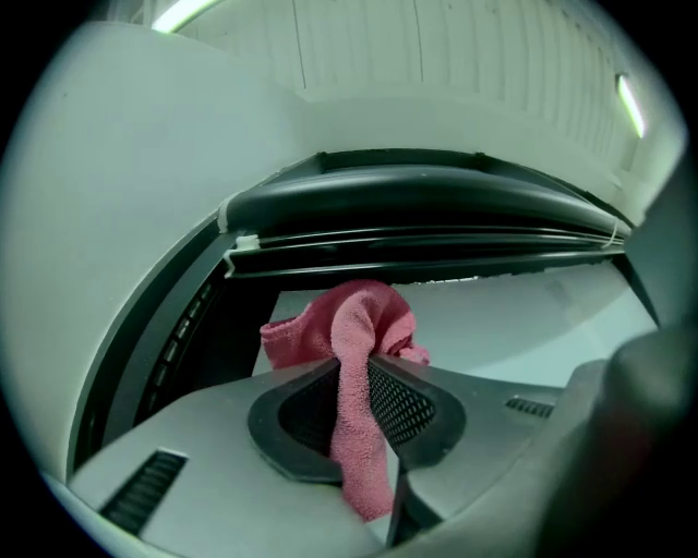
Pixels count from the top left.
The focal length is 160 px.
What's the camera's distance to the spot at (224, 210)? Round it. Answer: About 12cm.
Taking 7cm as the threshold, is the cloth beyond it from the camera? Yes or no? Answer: Yes.
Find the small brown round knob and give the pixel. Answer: There isn't a small brown round knob in this view.
